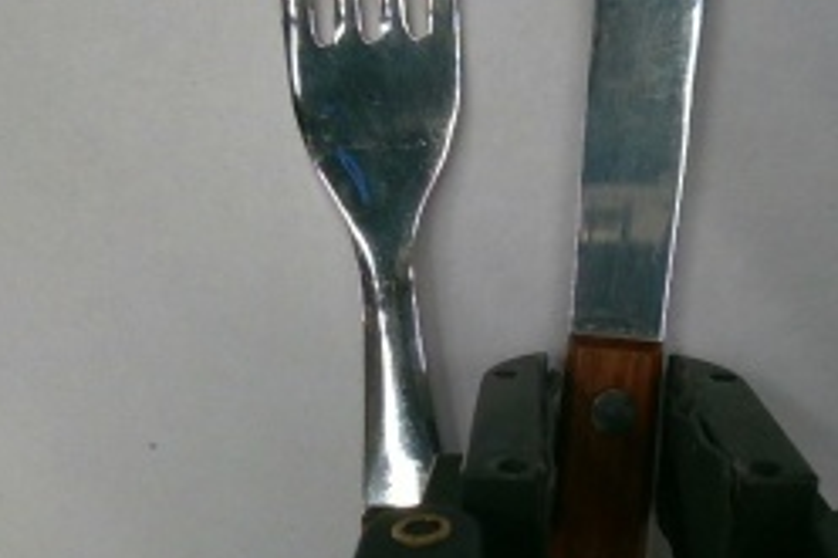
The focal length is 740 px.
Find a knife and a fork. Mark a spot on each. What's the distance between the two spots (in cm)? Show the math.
Knife: at (616, 390), depth ≈ 8.7 cm
Fork: at (373, 69), depth ≈ 10.1 cm
Difference across the image ≈ 5.4 cm
Depth difference = 10.1 - 8.7 = 1.4 cm
Total distance = sqrt(difference across the image^2 + depth difference^2) = sqrt(5.4^2 + 1.4^2) = 5.6 cm
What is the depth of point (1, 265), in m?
0.10
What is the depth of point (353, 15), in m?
0.10
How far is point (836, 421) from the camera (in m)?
0.11
